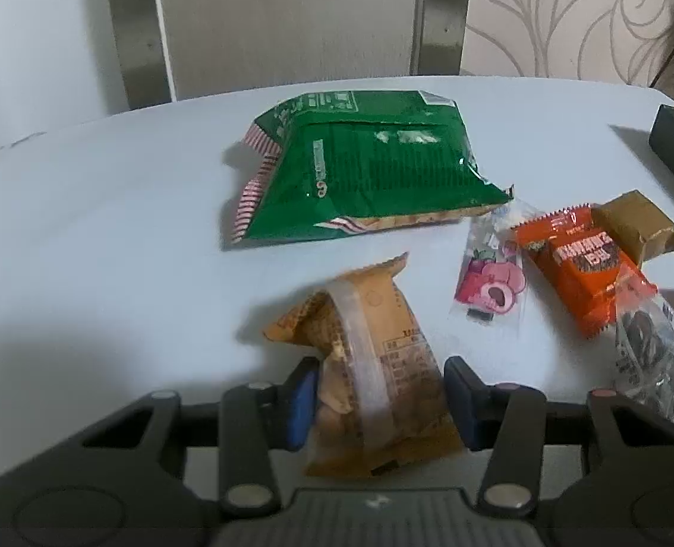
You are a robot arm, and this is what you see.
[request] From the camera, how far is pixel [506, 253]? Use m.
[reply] Roughly 0.22 metres.
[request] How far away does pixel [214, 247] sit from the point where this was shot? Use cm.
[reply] Around 23 centimetres.
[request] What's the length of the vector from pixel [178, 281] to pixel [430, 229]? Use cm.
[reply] Somewhere around 14 centimetres.
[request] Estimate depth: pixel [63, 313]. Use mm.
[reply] Somewhere near 200 millimetres.
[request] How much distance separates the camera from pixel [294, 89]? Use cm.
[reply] Around 38 centimetres.
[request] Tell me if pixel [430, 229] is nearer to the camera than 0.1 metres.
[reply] No.
